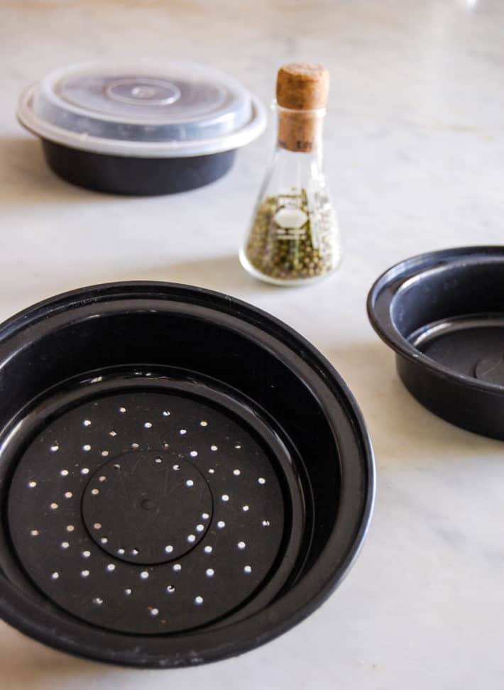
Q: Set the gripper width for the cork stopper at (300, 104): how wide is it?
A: Probably around 0.029 m.
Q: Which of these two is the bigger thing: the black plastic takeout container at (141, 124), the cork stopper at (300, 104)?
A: my pick is the black plastic takeout container
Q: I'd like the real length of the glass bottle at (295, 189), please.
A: Around 0.144 m, longest side.
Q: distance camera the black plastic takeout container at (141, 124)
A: I'd say 0.799 m.
